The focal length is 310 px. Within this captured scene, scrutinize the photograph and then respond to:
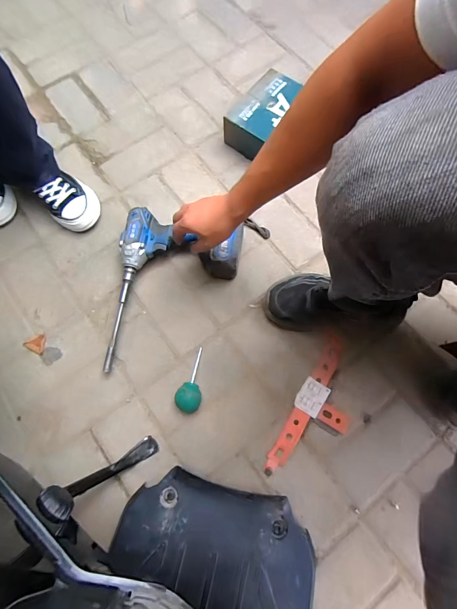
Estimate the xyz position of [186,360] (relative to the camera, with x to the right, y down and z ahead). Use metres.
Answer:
(-0.081, 0.109, 0.604)

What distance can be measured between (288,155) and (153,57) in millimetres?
687

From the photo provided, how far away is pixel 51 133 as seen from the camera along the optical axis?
2.464ft

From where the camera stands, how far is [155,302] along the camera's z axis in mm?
629

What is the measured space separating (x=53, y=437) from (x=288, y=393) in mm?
437

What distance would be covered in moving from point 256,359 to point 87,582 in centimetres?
39.6

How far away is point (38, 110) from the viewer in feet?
2.564

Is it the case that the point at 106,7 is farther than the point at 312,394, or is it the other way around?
the point at 106,7

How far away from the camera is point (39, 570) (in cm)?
33.4

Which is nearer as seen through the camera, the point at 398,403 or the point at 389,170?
the point at 389,170

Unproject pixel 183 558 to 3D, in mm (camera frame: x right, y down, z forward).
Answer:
(-66, 377, 461)

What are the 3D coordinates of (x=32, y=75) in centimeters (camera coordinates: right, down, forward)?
(-50.6, -59.2, 80.1)

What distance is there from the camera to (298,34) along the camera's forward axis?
2.711 ft

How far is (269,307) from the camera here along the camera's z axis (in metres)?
0.584

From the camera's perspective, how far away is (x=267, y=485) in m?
0.538

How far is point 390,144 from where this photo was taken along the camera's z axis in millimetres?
185

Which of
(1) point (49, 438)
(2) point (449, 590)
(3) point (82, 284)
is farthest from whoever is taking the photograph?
(3) point (82, 284)

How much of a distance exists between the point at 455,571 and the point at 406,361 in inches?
14.61

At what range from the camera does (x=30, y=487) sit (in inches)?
13.76

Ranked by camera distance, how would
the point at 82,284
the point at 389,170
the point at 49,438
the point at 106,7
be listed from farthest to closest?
the point at 106,7
the point at 82,284
the point at 49,438
the point at 389,170

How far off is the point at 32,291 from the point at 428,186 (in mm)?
695

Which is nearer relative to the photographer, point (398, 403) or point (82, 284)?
point (398, 403)

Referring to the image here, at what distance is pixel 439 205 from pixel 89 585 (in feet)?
1.344
